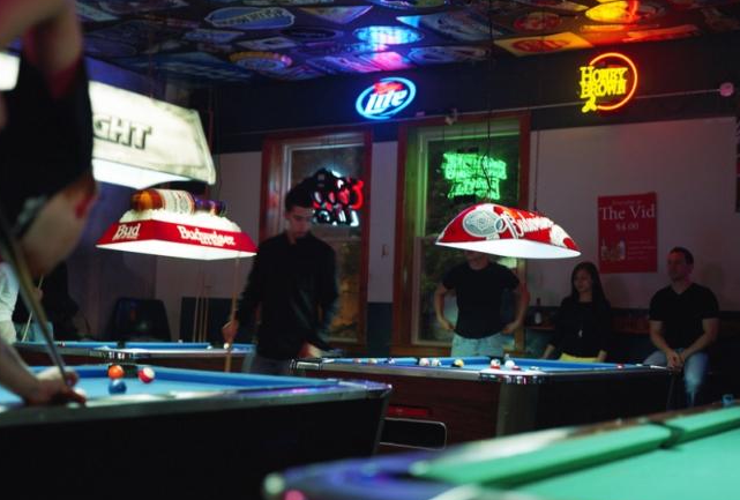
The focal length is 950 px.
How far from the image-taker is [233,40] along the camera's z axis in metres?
8.15

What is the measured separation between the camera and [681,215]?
7.70 meters

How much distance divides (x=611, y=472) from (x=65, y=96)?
119 cm

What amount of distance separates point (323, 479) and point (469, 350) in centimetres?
591

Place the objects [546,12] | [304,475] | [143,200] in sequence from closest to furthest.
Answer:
[304,475], [143,200], [546,12]

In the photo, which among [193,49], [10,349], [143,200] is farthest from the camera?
[193,49]

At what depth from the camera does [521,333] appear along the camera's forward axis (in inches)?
317

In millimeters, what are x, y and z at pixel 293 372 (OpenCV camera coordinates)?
(-371, 595, 4617)

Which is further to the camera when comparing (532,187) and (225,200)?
(225,200)

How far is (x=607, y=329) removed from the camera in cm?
752

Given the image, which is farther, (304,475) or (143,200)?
(143,200)

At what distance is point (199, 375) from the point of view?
3.64 m

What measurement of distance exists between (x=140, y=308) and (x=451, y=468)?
8402 millimetres

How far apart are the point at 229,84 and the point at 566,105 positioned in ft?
11.7

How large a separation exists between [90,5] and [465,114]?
3.38 metres

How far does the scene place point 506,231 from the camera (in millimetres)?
4826

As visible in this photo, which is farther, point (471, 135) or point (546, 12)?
point (471, 135)

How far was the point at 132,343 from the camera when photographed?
642 cm

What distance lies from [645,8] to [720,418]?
5.07 meters

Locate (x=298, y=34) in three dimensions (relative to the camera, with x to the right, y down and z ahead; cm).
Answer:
(-59, -178, 788)

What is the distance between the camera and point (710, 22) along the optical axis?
7324 mm

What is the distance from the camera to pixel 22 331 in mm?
7423

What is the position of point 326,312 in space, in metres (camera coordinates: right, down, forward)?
(-0.24, 0.35, 5.30)
